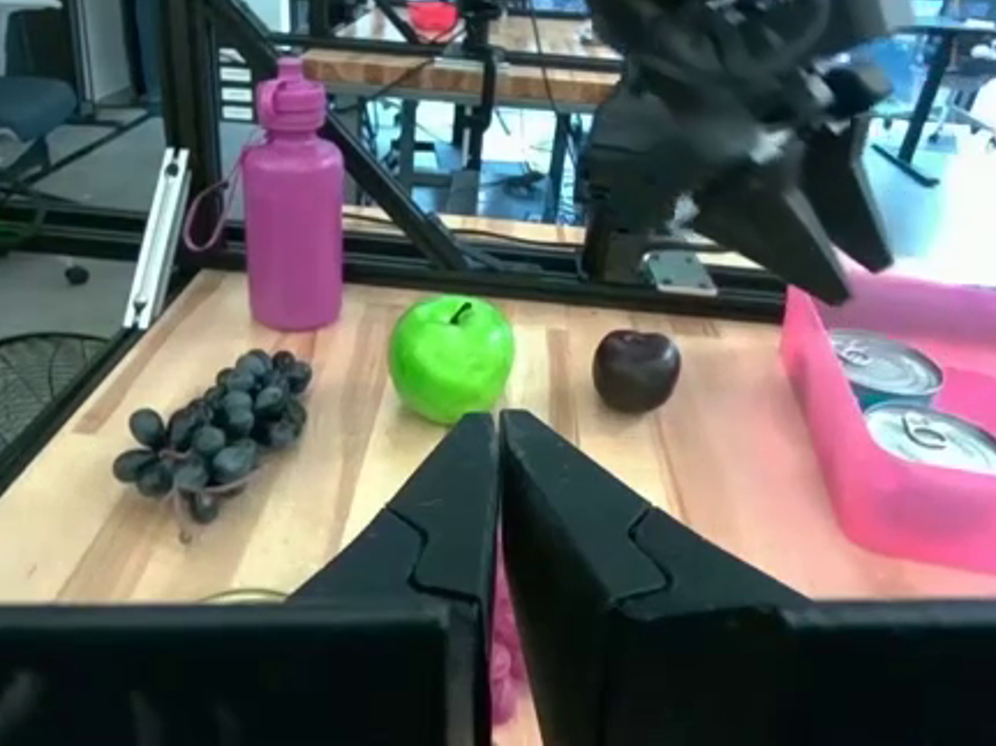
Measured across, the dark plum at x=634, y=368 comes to 2.2 inches.
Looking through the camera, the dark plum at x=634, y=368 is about 19.2 inches away.
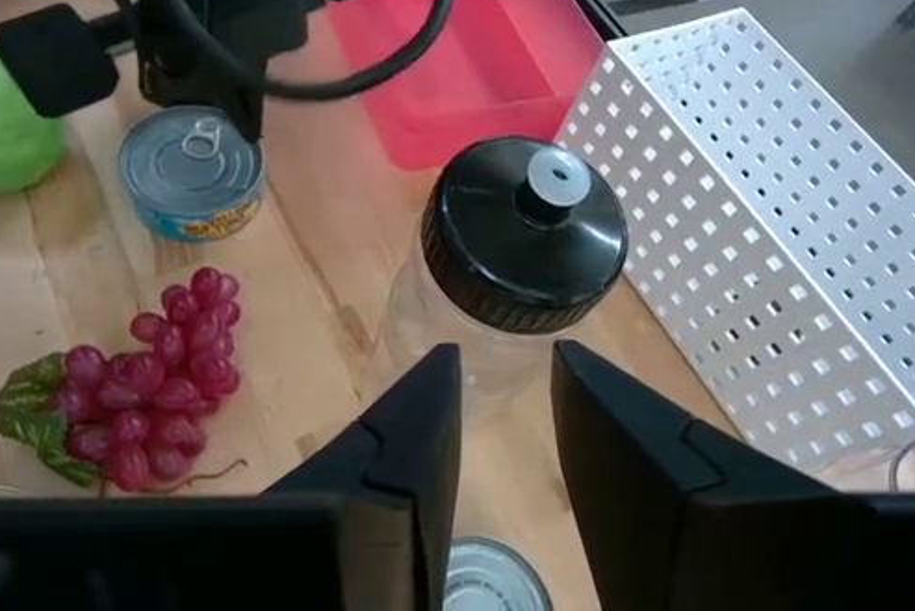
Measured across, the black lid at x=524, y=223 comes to 2.5 inches.
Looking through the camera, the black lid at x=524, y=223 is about 7.3 inches away.
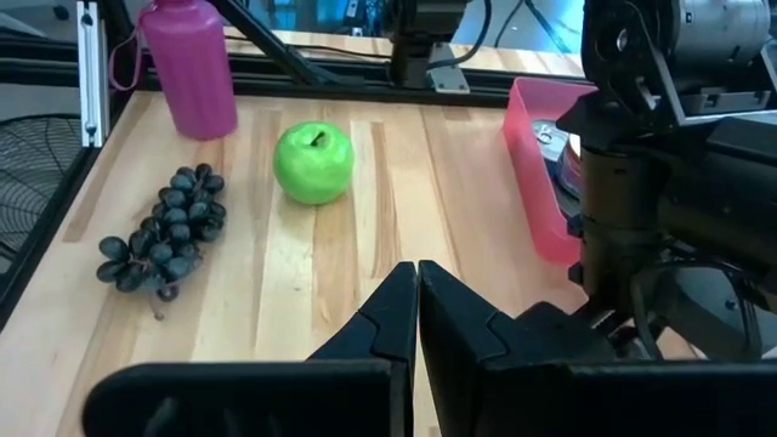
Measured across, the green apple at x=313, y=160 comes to 3.0 inches.
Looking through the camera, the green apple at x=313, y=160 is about 14.5 inches away.
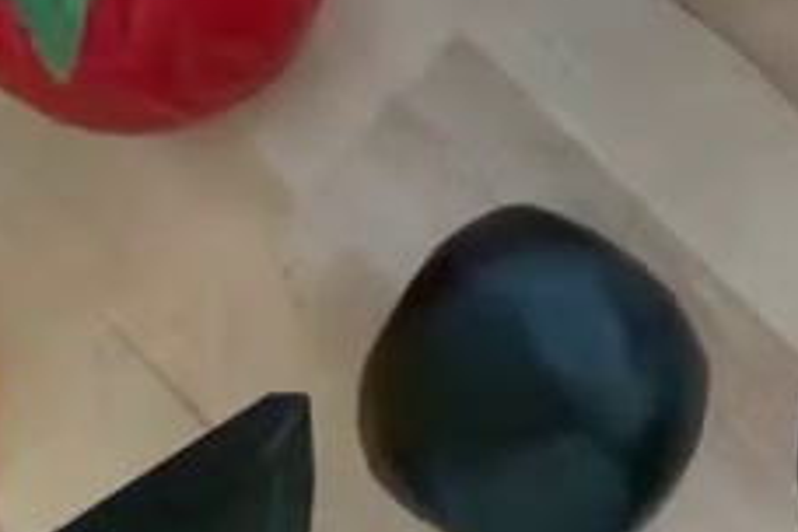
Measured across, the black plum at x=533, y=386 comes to 1.9 inches.
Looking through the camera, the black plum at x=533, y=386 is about 6.3 inches away.
